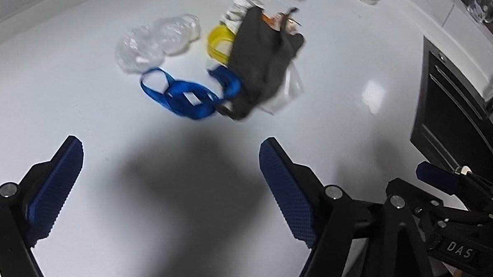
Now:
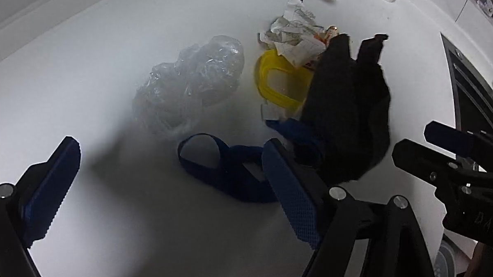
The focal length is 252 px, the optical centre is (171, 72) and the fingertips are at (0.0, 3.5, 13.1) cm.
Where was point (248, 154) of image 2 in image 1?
[189, 87]
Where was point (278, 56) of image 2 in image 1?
[227, 30]
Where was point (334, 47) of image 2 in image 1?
[249, 14]
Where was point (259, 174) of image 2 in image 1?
[194, 100]
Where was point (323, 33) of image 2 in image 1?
[272, 17]
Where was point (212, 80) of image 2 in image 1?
[171, 39]
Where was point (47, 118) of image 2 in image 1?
[57, 65]
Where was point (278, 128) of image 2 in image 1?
[214, 73]
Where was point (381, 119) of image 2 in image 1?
[279, 65]
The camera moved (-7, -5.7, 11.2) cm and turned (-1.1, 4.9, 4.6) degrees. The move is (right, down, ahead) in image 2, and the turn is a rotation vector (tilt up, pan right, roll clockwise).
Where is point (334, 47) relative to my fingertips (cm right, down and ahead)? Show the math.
Same point in image 1: (249, 14)
Lens distortion: too large to triangulate
Estimated depth ≈ 16.7 cm
Right of the camera ≈ 12.7 cm
Down from the camera ≈ -1.9 cm
From the fingertips = (right, down, depth) - fingertips = (12.7, -1.9, 16.7) - (0.0, 3.5, 13.1) = (12.7, -5.4, 3.6) cm
Between the fingers? no
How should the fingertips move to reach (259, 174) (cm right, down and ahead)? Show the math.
Same point in image 1: (194, 100)
Lens distortion: too large to triangulate
Estimated depth ≈ 19.0 cm
Right of the camera ≈ 7.3 cm
Down from the camera ≈ 8.6 cm
From the fingertips = (right, down, depth) - fingertips = (7.3, 8.6, 19.0) - (0.0, 3.5, 13.1) = (7.3, 5.1, 5.9) cm
Between the fingers? no
